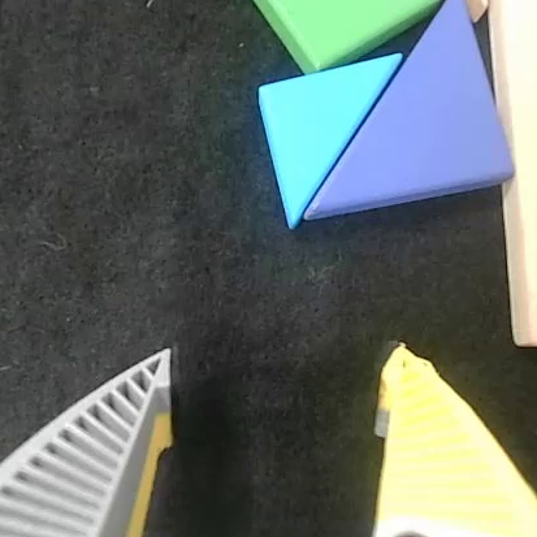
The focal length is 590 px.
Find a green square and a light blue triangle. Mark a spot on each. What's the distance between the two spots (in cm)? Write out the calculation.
Green square: pixel (338, 3), depth ≈ 13.8 cm
Light blue triangle: pixel (321, 120), depth ≈ 13.3 cm
Difference in the image plane ≈ 2.9 cm
Depth difference = 13.8 − 13.3 = 0.5 cm
Total distance = √(difference in the image plane² + depth difference²) = √(2.9² + 0.5²) = 2.9 cm
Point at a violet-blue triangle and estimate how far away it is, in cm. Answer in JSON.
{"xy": [428, 129], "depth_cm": 13.2}
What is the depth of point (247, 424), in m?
0.14
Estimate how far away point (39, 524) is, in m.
0.08
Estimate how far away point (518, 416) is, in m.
0.13
